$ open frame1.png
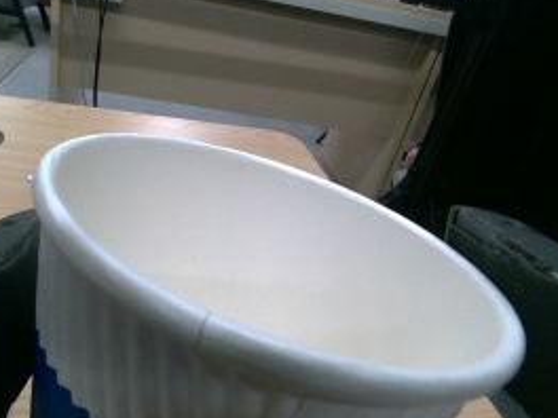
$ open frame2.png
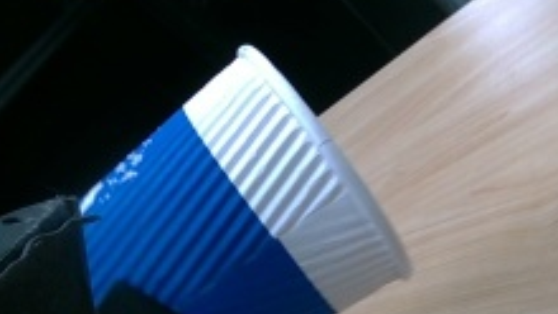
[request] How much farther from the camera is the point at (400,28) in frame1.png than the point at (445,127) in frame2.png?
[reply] 1.09m.
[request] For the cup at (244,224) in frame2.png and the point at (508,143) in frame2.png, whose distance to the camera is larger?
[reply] The point at (508,143) in frame2.png.
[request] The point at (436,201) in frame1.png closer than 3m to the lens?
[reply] Yes.
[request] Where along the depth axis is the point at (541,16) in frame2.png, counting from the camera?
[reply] 0.39m.
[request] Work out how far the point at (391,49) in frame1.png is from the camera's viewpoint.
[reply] 1.53m.
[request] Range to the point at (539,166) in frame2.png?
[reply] 0.30m.
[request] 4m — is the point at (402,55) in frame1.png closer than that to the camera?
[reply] Yes.
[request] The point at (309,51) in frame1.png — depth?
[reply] 1.46m.
